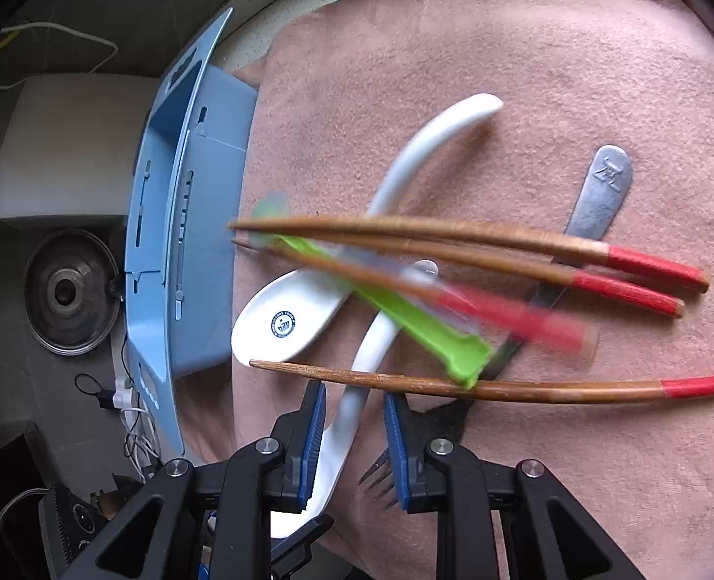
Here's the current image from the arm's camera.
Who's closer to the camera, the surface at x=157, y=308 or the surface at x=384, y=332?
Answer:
the surface at x=384, y=332
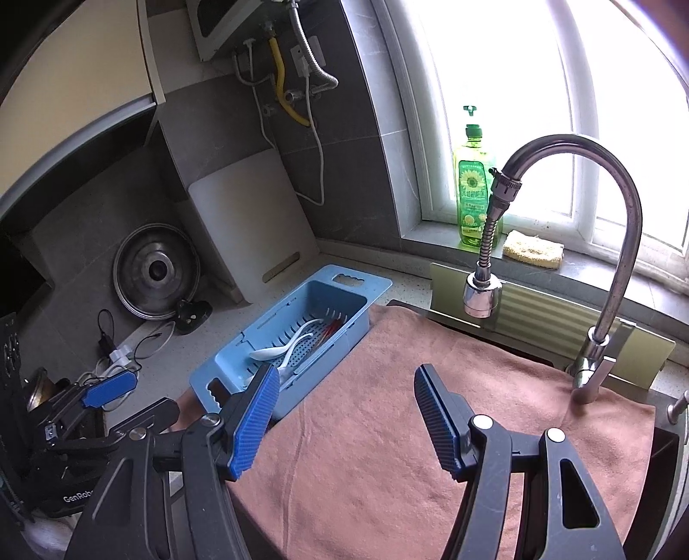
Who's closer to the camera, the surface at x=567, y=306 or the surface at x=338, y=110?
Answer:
the surface at x=567, y=306
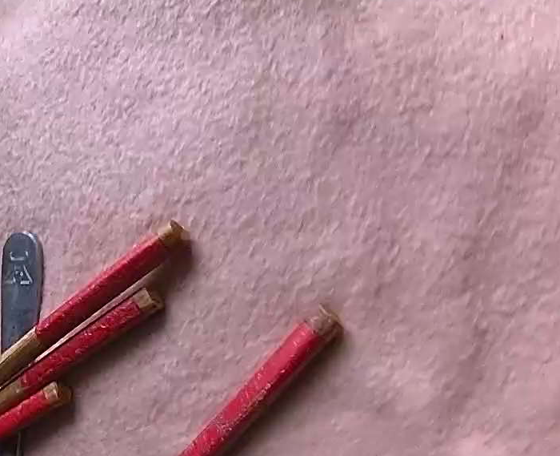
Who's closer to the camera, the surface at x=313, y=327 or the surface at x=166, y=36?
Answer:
the surface at x=313, y=327
